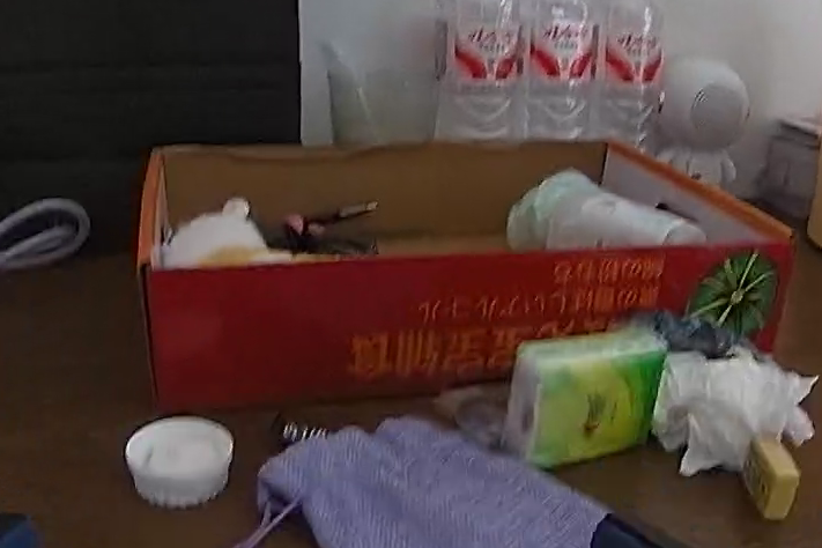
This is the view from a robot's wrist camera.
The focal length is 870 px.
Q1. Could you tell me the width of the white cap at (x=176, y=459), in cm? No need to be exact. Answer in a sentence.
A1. The true width of the white cap at (x=176, y=459) is 4 cm.

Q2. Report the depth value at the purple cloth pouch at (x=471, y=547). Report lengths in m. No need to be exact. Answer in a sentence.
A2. Seen from the camera, the purple cloth pouch at (x=471, y=547) lies at a depth of 0.28 m.

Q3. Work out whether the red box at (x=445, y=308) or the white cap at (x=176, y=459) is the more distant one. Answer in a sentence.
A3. For the red box at (x=445, y=308) versus the white cap at (x=176, y=459), the deeper object is the red box.

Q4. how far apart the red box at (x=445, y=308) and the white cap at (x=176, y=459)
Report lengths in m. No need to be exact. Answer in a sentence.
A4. As the crow flies, the red box at (x=445, y=308) to the white cap at (x=176, y=459) is 0.14 m.

